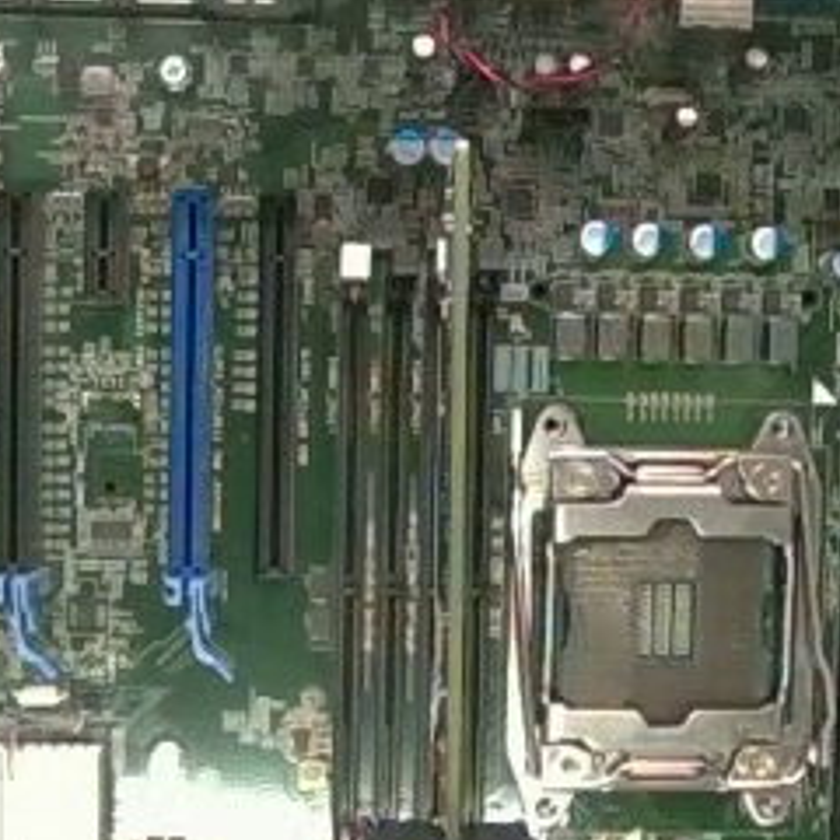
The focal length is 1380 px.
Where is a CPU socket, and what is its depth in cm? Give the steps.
Pixel: (663, 582)
Opposite edges: (668, 449), (668, 789)
Size in the image = 789 − 449 = 340 px
Real size ≈ 8.3 cm
Distance from the camera = focal length × real size ÷ size in the image = 1380 × 8.3 ÷ 340 = 33.7 cm
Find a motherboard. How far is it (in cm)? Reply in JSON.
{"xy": [267, 442], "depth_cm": 33.1}
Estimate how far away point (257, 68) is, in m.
0.329
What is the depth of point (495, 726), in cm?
33.7
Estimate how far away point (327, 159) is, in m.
0.330
